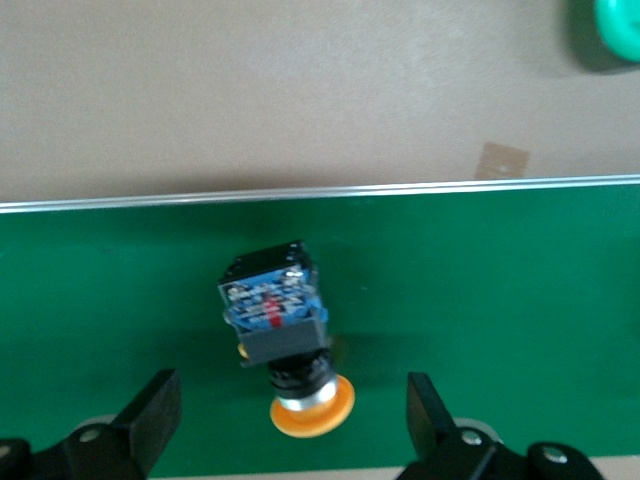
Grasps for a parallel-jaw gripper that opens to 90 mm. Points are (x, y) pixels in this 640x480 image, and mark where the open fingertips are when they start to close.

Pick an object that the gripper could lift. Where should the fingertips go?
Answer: [[227, 339], [355, 305]]

